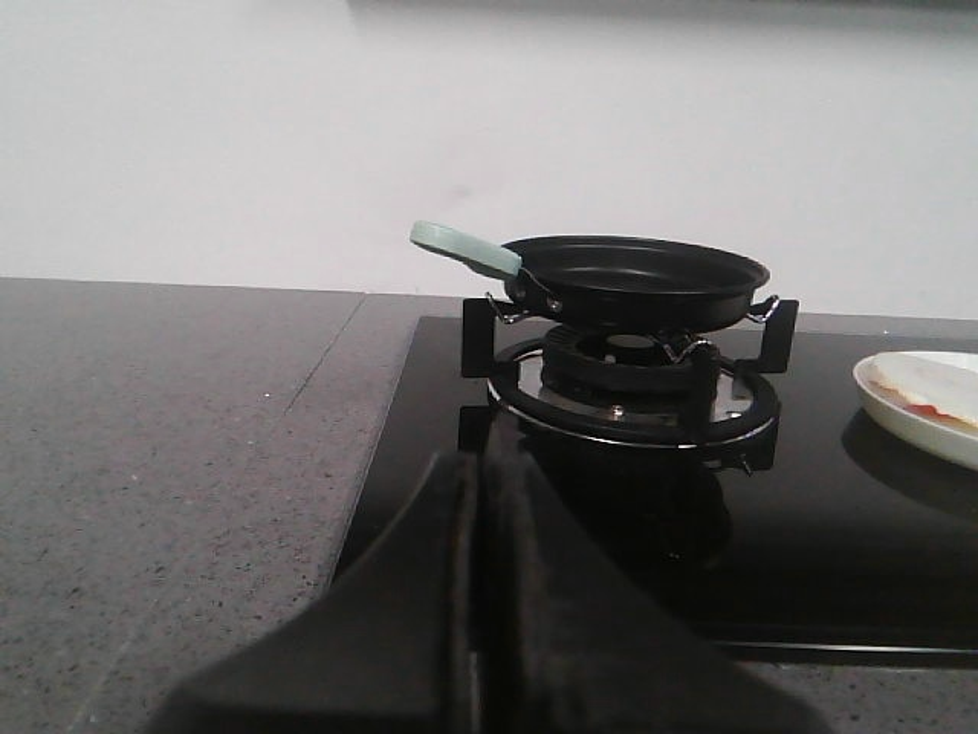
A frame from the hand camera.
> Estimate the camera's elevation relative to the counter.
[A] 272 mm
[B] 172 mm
B
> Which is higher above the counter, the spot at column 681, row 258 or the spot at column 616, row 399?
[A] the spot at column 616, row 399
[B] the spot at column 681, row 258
B
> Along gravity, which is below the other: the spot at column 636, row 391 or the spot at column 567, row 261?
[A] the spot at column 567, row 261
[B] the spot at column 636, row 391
B
